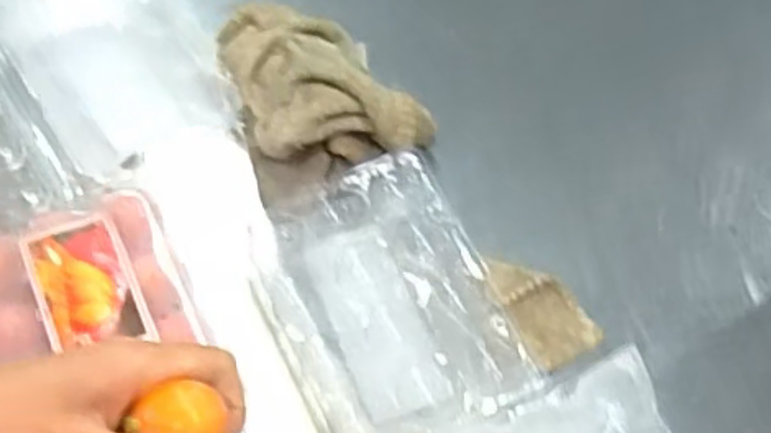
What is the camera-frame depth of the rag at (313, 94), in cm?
71.9
